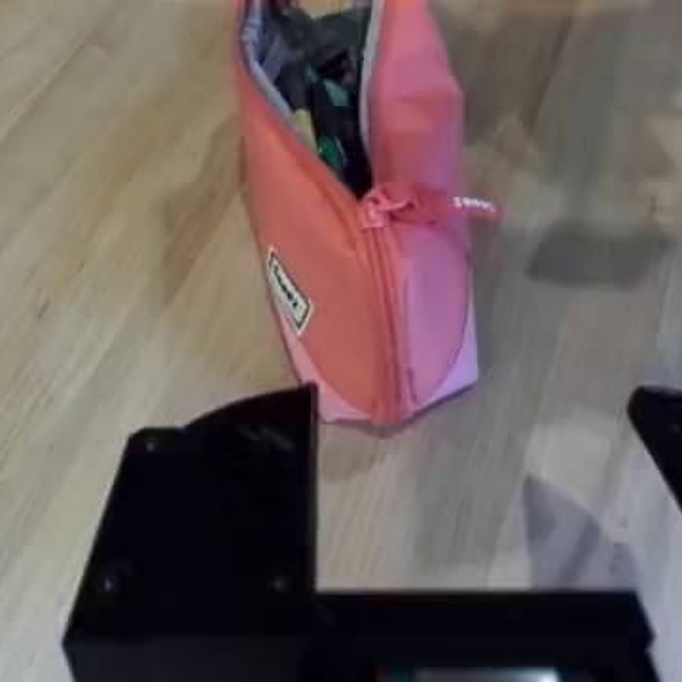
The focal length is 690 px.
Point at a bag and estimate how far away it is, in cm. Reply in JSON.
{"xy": [364, 266], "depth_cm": 25.0}
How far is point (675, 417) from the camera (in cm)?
17.7
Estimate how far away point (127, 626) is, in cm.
11.1
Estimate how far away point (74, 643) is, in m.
0.110
